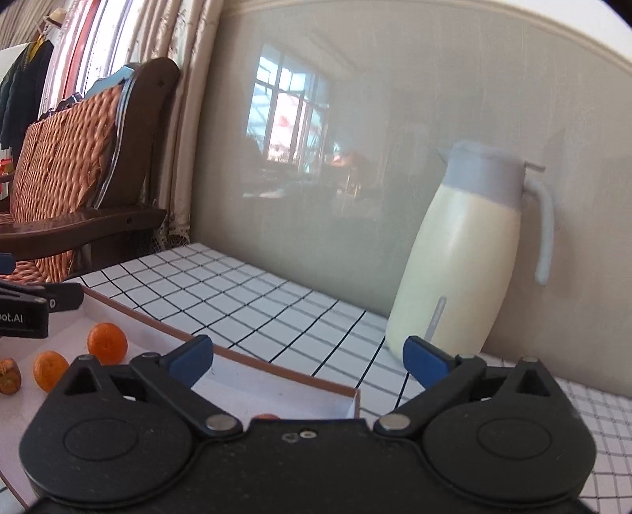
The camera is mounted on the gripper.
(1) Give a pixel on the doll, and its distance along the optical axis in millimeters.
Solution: no doll in this image
